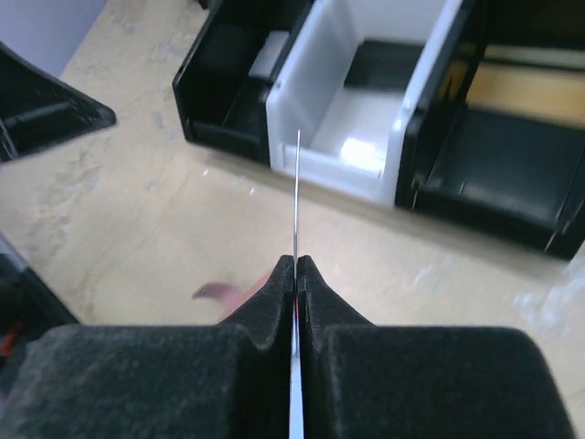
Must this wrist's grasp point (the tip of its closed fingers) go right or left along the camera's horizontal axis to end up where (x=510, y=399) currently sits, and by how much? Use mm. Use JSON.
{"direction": "right", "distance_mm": 19}

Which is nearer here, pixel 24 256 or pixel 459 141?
pixel 459 141

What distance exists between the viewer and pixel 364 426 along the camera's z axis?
0.096ft

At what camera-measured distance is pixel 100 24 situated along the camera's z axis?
60.5cm

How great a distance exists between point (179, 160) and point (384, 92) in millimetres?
247

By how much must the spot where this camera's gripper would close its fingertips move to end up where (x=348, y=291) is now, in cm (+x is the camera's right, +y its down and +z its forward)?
(4.4, 4.1, 15.6)

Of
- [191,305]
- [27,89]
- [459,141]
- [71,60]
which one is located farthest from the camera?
[71,60]

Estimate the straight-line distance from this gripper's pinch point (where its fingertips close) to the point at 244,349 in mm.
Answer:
112

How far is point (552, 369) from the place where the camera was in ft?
0.78

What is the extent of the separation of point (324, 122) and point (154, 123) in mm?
245

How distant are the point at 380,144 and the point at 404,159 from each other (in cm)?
8.3

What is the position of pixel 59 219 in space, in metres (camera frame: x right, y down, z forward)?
(-0.331, -0.006, 0.493)

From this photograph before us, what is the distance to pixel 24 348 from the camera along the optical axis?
43.3 cm

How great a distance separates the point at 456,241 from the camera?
28.3 cm

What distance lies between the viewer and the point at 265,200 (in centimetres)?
36.6

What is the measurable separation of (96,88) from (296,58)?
40.8cm

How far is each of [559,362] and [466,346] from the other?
26.9 cm

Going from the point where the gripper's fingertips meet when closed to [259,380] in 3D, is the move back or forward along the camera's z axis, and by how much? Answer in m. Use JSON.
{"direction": "back", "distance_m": 0.100}

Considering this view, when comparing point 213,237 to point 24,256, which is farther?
point 24,256

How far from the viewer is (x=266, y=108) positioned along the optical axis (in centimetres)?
30.1

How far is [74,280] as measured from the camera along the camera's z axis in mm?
446

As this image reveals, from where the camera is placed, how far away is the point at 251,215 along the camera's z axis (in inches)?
14.47

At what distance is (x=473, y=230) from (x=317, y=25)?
0.697ft

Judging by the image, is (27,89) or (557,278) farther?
(557,278)

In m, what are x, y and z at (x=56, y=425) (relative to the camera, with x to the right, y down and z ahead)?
(-0.020, 0.017, 0.029)

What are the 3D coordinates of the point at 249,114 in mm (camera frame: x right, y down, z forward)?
(-55, -123, 401)

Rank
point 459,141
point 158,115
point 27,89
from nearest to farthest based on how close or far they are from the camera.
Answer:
point 27,89, point 459,141, point 158,115
